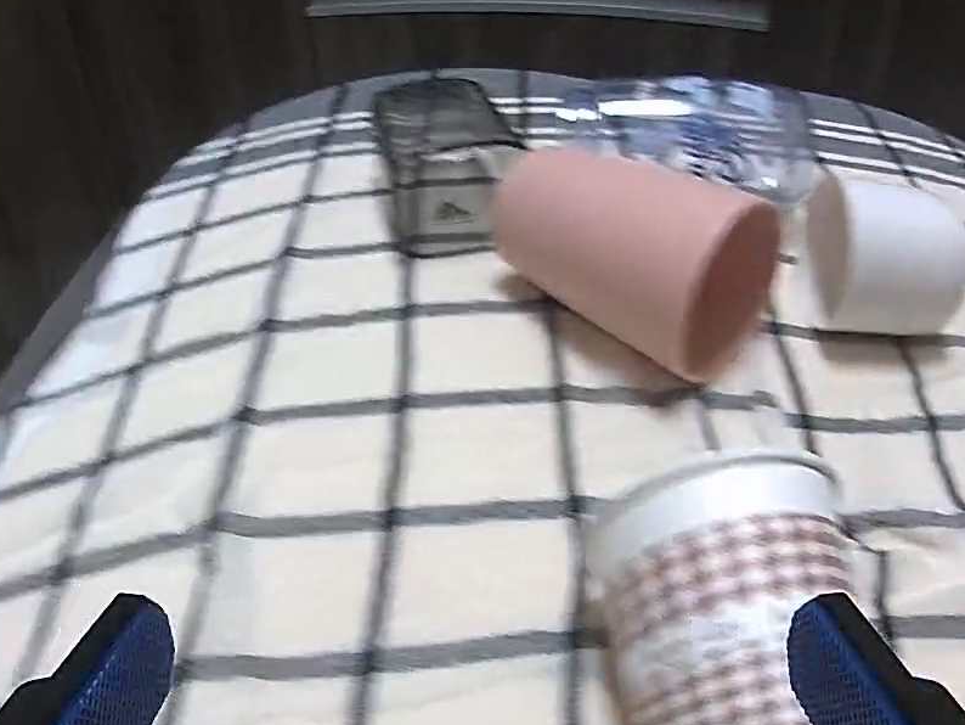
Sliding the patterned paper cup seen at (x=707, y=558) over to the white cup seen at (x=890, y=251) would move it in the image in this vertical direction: up.
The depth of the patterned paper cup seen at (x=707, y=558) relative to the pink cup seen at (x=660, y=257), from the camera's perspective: closer.
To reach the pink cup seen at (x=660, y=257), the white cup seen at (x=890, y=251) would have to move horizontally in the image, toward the left.
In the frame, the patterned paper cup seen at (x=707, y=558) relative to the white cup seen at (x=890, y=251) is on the left.
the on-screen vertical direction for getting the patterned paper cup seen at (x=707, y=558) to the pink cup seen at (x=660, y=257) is up
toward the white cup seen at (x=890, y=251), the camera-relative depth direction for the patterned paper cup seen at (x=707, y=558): farther
